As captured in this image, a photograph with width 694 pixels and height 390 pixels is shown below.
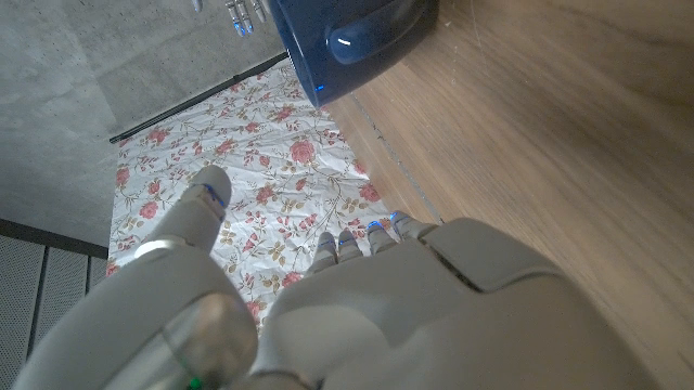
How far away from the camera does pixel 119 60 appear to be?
36.17 inches

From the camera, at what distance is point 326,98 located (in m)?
0.18

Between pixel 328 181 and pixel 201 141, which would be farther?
pixel 201 141

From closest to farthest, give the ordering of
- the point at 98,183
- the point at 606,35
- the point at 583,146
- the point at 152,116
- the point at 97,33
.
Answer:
the point at 606,35
the point at 583,146
the point at 97,33
the point at 152,116
the point at 98,183

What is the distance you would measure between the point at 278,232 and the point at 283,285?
5.59 inches

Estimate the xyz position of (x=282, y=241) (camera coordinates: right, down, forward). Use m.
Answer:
(-0.161, 0.101, 0.660)

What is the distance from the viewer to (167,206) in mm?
806

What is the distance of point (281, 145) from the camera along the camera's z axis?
826mm

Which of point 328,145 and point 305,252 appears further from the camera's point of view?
point 328,145

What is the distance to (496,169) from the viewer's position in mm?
194

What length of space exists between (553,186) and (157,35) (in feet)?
4.10

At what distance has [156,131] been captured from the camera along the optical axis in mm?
1028

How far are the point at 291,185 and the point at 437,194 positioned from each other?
51.6cm

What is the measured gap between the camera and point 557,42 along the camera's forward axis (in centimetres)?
11.6

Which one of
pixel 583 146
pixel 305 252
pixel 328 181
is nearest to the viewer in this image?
pixel 583 146

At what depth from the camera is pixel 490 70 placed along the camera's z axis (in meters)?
0.16

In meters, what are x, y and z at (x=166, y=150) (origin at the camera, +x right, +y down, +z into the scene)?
(-0.684, -0.181, 0.947)

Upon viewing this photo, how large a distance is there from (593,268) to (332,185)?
598mm

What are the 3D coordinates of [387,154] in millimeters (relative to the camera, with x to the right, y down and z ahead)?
(82, -76, 436)

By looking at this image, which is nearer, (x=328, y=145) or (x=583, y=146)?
(x=583, y=146)

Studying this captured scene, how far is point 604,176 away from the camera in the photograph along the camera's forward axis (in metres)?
0.12

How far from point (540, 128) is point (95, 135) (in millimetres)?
1535

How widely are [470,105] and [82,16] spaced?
1.23m
